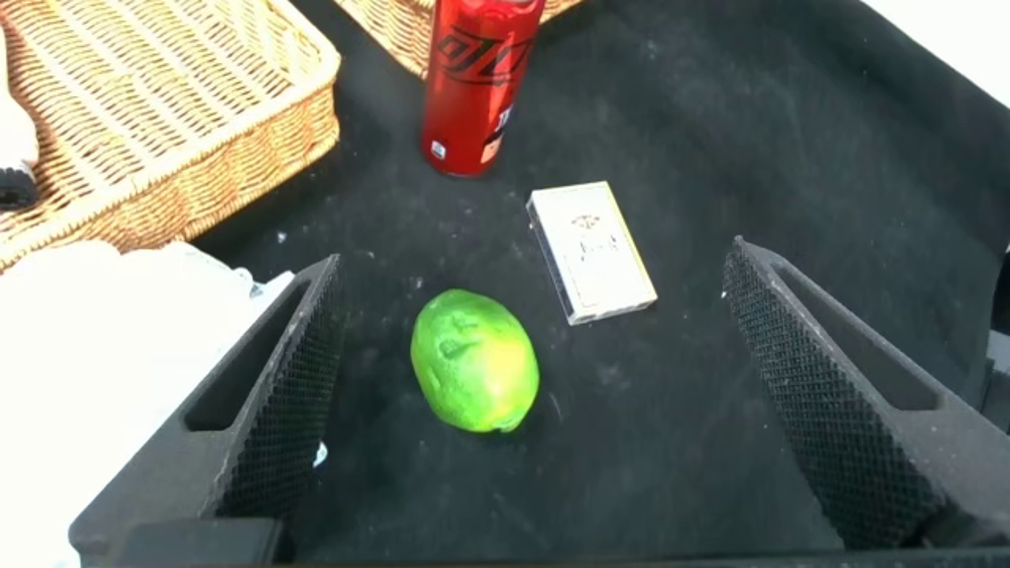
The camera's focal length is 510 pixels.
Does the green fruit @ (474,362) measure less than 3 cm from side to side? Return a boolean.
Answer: false
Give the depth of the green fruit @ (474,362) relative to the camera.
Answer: 255 mm
